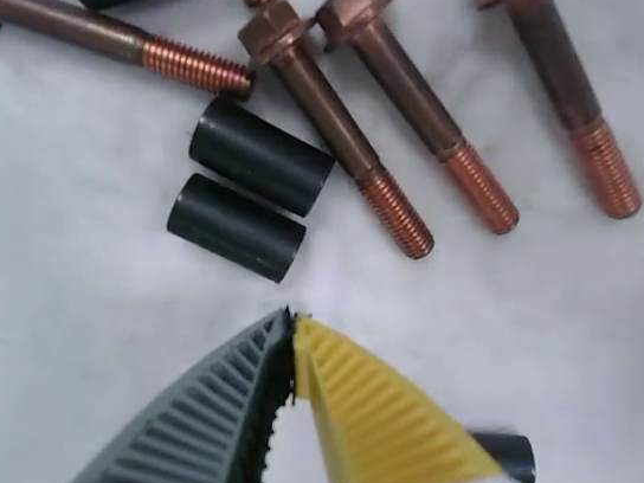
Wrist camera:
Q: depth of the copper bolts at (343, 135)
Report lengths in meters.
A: ~0.140 m
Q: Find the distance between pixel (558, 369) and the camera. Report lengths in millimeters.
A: ~168 mm
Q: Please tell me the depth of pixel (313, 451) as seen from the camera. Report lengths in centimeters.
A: ~18.8 cm
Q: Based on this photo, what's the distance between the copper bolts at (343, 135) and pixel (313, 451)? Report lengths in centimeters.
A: ~11.2 cm
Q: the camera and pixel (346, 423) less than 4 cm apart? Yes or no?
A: No
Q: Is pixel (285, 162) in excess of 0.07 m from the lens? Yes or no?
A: Yes
